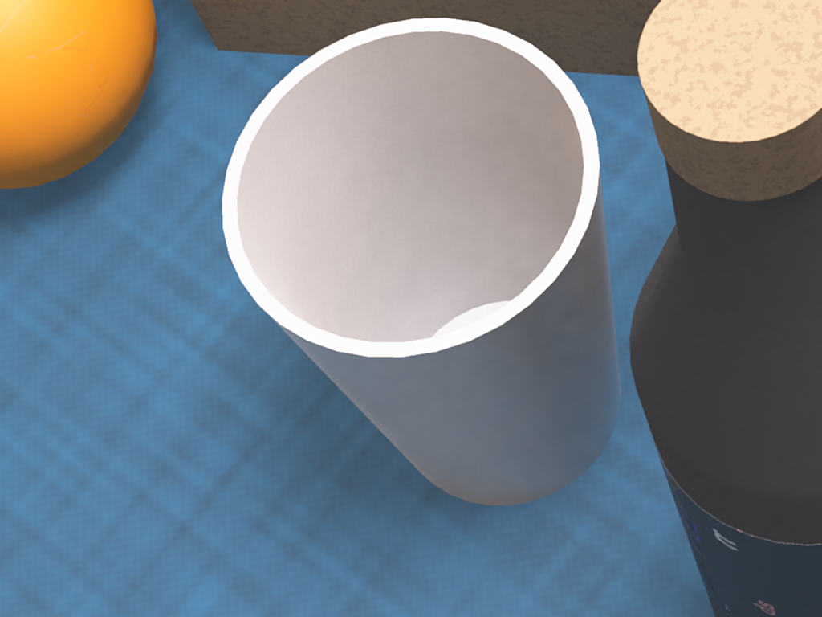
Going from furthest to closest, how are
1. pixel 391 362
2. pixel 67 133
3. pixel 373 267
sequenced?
1. pixel 67 133
2. pixel 373 267
3. pixel 391 362

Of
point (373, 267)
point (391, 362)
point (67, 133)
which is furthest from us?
point (67, 133)

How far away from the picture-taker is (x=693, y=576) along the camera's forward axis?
563 mm

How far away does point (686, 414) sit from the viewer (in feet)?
1.372

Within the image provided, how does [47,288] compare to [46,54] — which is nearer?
[46,54]

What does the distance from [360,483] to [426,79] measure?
11.1 centimetres

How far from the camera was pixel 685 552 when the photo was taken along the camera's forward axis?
0.566 m

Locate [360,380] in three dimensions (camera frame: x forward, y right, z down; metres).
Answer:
(0.504, -0.010, 0.015)

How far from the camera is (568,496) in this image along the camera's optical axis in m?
0.578

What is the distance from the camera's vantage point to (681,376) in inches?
16.28

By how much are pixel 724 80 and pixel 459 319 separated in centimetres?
25.7

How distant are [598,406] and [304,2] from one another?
0.457 ft

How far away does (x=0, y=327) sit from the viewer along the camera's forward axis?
635 millimetres

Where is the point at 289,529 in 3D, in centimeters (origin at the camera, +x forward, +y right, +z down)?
(59.1, -2.9, 5.3)

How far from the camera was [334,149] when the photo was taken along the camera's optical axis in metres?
0.537

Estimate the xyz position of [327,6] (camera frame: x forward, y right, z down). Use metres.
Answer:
(0.626, -0.021, -0.076)

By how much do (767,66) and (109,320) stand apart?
30.9 cm

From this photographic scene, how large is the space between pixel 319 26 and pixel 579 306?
159 millimetres

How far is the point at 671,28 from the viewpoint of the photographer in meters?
0.355

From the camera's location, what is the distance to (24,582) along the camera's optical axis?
1.970ft

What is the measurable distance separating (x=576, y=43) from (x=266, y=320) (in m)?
0.104

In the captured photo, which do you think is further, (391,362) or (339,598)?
(339,598)
